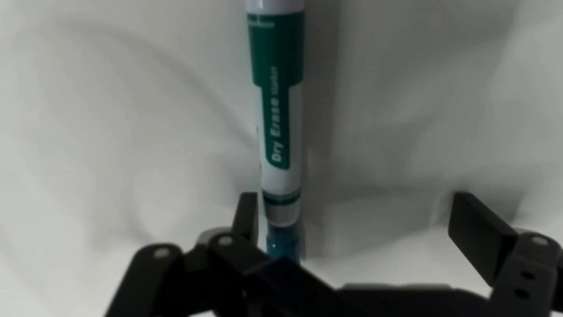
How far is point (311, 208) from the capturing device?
0.165m

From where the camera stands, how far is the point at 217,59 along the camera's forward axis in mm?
135

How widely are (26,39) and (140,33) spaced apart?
0.153ft

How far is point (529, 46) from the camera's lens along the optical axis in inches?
4.76

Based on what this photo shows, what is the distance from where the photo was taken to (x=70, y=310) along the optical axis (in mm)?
227

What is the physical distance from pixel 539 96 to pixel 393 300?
9.6 cm

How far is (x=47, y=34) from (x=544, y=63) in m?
0.181

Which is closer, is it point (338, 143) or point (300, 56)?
point (300, 56)

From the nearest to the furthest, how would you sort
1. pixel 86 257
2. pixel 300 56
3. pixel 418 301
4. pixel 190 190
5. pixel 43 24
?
pixel 418 301, pixel 300 56, pixel 43 24, pixel 190 190, pixel 86 257

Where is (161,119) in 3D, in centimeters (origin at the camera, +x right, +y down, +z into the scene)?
(-5.0, -1.6, 15.1)

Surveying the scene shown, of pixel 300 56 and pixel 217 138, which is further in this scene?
pixel 217 138

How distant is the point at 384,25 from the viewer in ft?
0.403

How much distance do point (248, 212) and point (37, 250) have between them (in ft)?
0.472

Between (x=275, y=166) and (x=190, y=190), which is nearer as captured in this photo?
(x=275, y=166)

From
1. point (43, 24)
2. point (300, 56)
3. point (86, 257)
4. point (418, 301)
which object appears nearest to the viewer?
point (418, 301)

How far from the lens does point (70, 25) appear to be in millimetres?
135

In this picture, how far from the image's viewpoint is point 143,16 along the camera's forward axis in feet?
0.428

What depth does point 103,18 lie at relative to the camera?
0.435 ft

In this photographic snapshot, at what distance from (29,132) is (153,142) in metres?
0.057

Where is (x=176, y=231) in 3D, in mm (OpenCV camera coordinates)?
(-54, 37, 183)

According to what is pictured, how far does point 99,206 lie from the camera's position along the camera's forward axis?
0.589 feet

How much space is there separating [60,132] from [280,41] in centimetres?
11.3

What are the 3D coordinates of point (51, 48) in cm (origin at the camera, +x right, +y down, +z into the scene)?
(-8.9, -4.3, 14.1)
